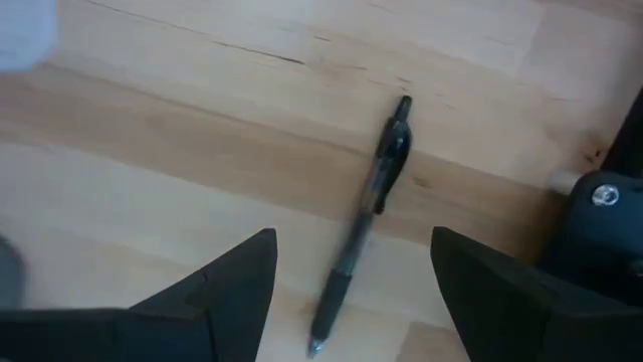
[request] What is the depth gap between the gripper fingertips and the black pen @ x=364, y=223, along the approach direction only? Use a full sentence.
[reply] The black pen @ x=364, y=223 lies ahead of the gripper tips, along the gripper axis, by 4.3 cm.
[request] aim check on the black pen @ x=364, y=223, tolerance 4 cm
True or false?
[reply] true
